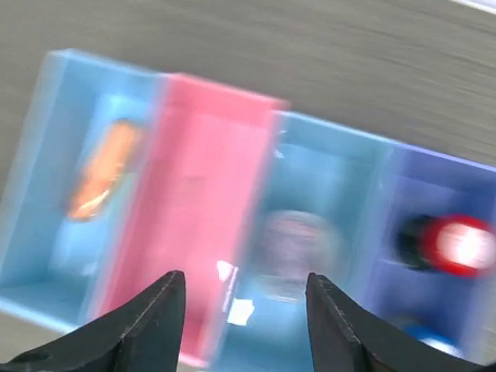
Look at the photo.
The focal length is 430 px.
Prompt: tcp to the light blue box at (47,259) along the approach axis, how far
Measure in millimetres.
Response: 110 mm

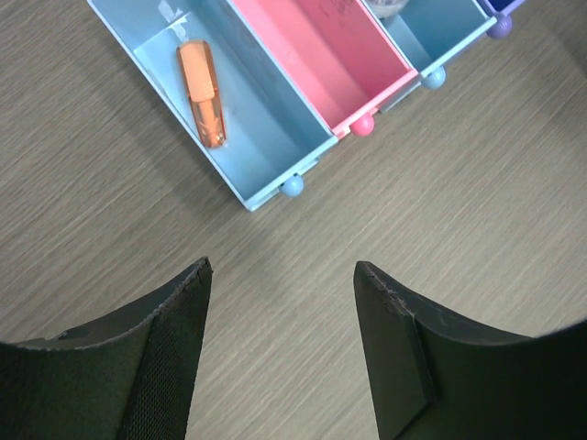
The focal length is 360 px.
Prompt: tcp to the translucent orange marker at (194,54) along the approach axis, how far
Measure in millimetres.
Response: 198 mm

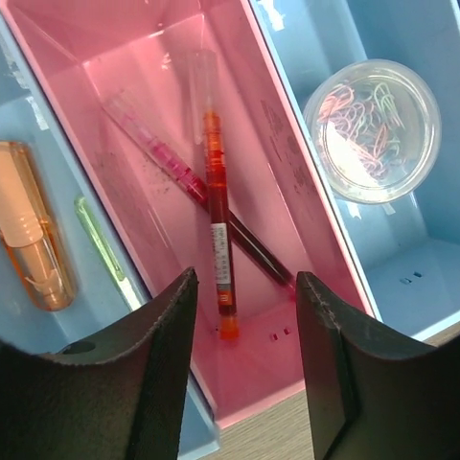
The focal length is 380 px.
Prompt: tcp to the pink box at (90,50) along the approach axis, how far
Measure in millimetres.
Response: 94 mm

